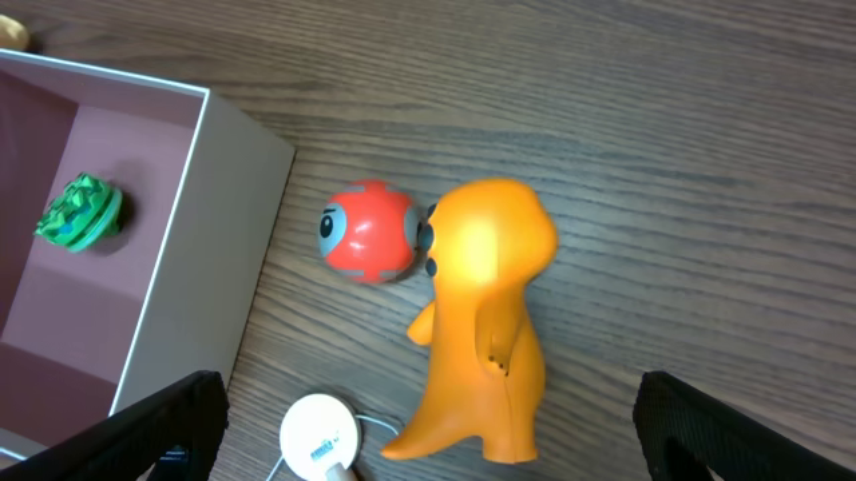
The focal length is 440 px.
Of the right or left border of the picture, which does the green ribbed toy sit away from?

Right.

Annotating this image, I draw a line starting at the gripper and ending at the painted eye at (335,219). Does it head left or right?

Left.

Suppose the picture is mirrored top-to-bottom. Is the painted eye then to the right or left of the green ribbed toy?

Right.

